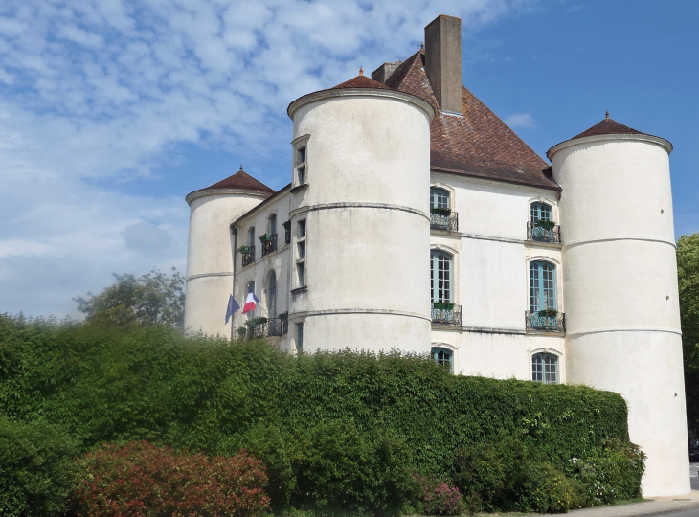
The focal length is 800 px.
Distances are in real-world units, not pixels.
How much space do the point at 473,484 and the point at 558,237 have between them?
12.6m

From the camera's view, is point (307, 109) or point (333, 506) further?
point (307, 109)

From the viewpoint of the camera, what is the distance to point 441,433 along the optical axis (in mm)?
19000

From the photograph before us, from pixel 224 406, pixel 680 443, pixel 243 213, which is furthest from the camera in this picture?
pixel 243 213

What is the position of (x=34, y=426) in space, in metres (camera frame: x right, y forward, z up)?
(-5.27, 13.33, -2.81)

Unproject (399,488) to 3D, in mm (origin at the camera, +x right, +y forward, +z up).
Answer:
(1061, 16797, -4859)

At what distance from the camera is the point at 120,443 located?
47.6 ft

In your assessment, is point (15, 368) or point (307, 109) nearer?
point (15, 368)

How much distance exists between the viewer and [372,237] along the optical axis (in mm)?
23188

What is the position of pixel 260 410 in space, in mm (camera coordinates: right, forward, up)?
(-1876, 16859, -3215)

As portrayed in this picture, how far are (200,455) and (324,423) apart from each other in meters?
3.27

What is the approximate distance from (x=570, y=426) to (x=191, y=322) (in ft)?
59.9

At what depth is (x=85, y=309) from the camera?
161ft

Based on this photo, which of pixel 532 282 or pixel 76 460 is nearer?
pixel 76 460

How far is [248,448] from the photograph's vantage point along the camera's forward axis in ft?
51.9

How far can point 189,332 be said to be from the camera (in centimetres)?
1695

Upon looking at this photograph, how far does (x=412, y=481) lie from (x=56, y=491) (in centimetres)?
773

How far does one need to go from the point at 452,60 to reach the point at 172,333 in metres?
18.7

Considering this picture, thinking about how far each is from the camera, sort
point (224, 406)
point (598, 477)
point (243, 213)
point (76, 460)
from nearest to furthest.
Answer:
point (76, 460), point (224, 406), point (598, 477), point (243, 213)

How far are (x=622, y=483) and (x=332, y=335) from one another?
30.5 ft

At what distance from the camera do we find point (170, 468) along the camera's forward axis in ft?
45.8

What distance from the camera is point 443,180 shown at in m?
27.2

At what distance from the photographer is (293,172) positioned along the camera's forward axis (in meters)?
25.2
